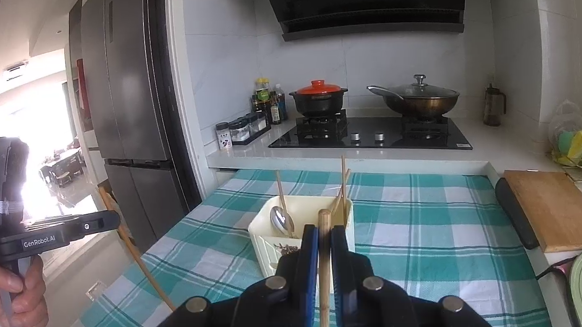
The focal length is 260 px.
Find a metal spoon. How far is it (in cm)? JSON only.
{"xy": [281, 220], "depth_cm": 48.0}
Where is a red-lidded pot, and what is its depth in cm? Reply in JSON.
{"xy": [318, 99], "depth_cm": 101.6}
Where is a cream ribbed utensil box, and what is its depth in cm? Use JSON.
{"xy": [269, 245], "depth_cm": 38.6}
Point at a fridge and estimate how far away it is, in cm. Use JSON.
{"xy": [148, 190], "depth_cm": 113.4}
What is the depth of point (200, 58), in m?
0.899
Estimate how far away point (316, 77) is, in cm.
132.2
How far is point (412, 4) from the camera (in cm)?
92.4
